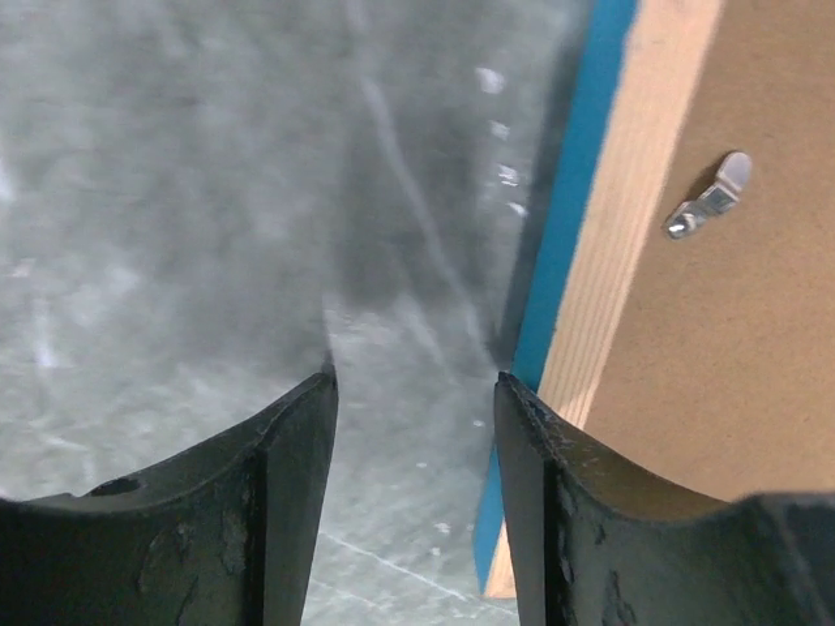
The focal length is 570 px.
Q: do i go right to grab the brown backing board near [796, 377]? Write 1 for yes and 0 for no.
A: 1
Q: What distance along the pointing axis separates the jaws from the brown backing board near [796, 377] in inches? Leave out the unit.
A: 0.5
